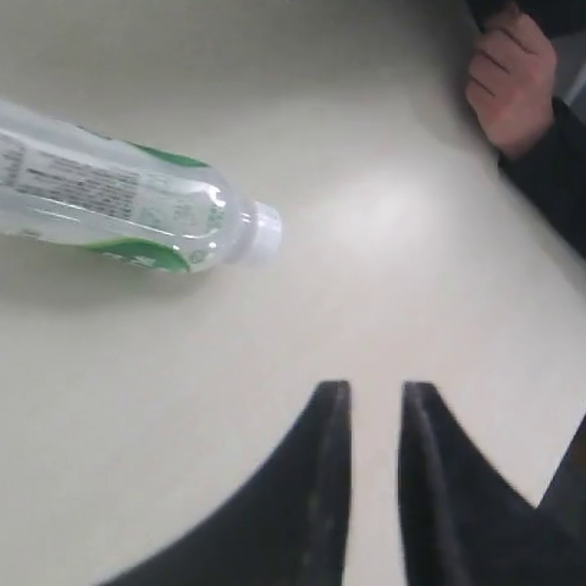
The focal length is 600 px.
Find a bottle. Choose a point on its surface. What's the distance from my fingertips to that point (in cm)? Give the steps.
Where the fingertips would meet: at (384, 425), depth ~ 12.0 cm
Bottle: at (138, 204), depth ~ 29.3 cm
Forward = object depth - fingertip depth = 29.3 - 12.0 = 17.3 cm
Right of the fingertips ~ -11.7 cm
Down from the fingertips ~ -6.2 cm
Straight-line distance = sqrt(forward**2 + right**2 + down**2) = sqrt(17.3**2 + (-11.7)**2 + (-6.2)**2) = 21.8 cm
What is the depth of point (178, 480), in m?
0.341
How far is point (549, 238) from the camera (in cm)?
67.7
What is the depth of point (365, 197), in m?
0.488
